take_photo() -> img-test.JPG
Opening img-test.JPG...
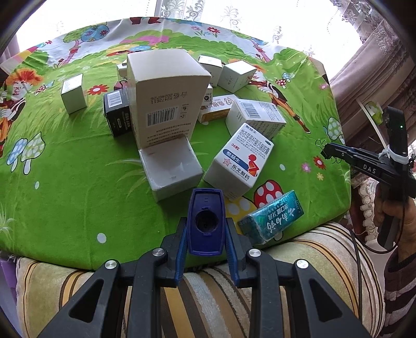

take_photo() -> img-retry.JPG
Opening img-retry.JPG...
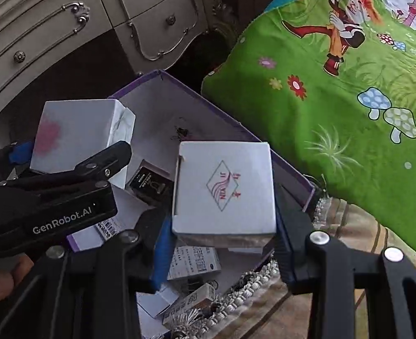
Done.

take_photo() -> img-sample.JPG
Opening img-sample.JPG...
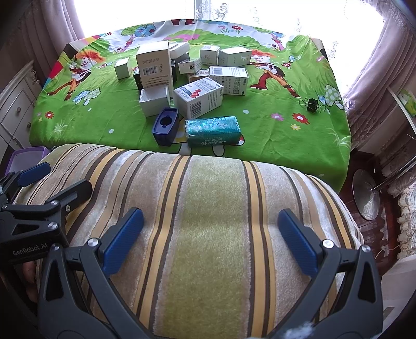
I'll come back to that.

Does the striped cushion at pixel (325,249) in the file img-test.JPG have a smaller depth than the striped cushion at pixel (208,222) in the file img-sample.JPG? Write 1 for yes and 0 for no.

0

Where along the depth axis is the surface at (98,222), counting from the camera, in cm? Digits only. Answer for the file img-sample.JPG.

10.0

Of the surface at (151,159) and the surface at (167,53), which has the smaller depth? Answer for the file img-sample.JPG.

surface at (151,159)

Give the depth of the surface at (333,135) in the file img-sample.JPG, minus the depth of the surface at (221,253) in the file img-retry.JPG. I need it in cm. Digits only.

-10.5

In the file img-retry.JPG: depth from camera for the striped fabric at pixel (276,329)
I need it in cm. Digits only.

14.0

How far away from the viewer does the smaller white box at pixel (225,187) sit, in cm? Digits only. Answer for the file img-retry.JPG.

10.0

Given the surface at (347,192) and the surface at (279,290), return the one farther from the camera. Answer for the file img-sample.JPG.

surface at (347,192)

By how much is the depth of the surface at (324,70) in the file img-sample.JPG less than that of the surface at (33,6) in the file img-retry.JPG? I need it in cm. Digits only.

8.5

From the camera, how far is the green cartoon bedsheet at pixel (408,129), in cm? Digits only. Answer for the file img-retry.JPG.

25.4

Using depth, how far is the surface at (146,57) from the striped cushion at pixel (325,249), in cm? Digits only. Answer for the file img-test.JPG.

24.3

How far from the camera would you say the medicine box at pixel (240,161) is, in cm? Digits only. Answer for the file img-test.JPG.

13.6

